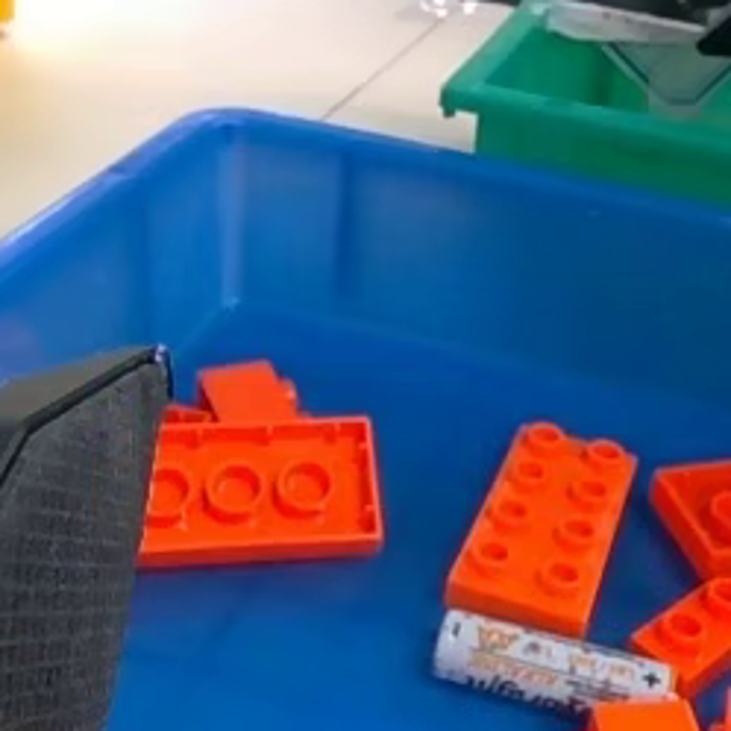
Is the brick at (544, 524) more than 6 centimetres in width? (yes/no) no
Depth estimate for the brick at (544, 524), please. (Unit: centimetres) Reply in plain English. It's about 26.2 centimetres away.
